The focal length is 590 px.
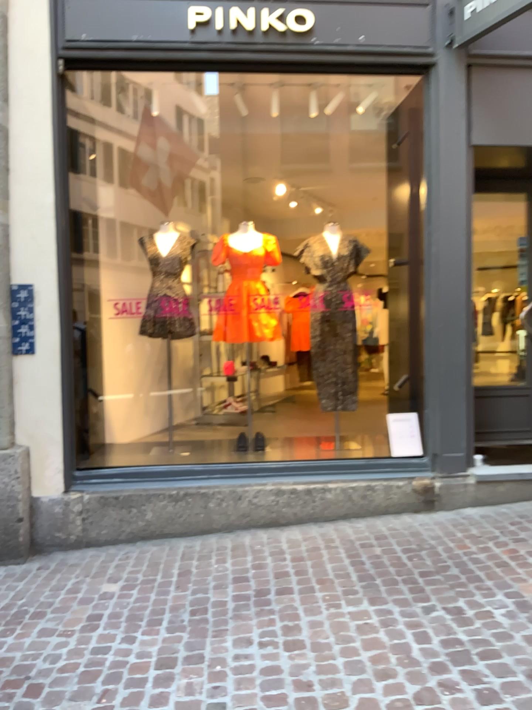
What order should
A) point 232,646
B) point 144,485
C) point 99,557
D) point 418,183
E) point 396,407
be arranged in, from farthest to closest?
1. point 396,407
2. point 418,183
3. point 144,485
4. point 99,557
5. point 232,646

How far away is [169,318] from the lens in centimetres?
412

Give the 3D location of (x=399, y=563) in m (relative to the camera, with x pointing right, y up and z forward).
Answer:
(0.72, -1.14, 3.23)

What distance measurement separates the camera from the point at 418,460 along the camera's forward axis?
420cm

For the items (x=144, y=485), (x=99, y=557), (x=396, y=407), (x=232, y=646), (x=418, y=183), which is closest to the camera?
(x=232, y=646)

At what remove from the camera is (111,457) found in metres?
4.21

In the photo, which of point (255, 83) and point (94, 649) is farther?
point (255, 83)

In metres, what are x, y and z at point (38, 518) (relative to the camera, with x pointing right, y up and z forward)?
(-1.45, -1.05, 3.79)

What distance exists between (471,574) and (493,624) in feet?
1.57

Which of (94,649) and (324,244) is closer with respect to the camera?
(94,649)

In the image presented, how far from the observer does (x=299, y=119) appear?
4.53 meters

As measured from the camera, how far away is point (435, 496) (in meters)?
4.09

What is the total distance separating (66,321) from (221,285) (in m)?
1.13

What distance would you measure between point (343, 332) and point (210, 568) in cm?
200

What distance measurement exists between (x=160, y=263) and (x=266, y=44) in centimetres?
164

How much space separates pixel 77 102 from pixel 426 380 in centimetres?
310

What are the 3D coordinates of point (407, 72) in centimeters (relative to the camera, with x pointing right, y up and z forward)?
(96, 193, 408)

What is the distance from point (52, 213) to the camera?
12.5 ft

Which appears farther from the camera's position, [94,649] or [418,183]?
[418,183]

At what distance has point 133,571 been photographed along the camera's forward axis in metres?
3.41

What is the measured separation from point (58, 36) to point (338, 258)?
239 cm

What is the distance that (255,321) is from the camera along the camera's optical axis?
438 cm

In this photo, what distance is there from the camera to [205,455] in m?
4.30
